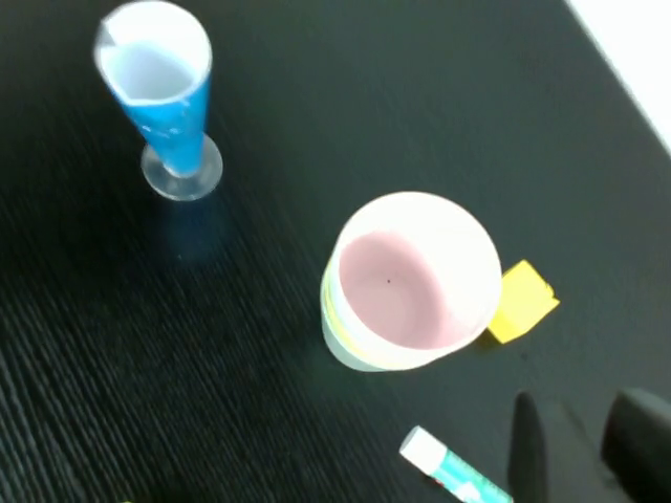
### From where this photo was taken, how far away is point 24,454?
Point 24,454 sits about 36.1 cm away.

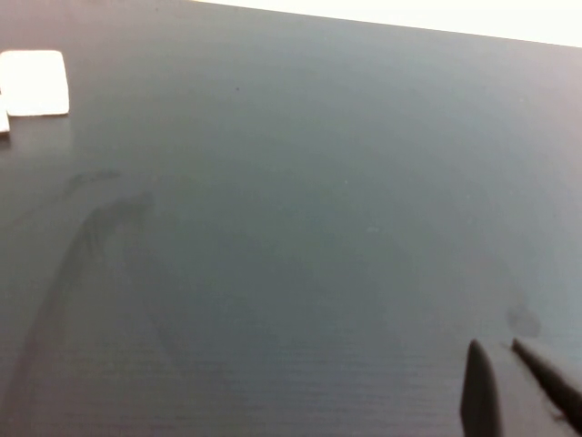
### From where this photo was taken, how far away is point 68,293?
Point 68,293 sits about 20.3 cm away.

